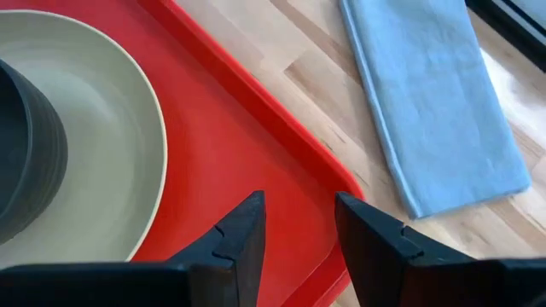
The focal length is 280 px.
[request] How far does pixel x=111, y=100 lie from the point of view of this shot in mm? Digits only.
[reply] 245
[request] What distance separates pixel x=333, y=234 from pixel x=126, y=12 in mm? Digits only.
[reply] 284
[request] Locate the blue cloth with one point. (Use "can't see it" if it's out of view.)
[reply] x=435, y=111
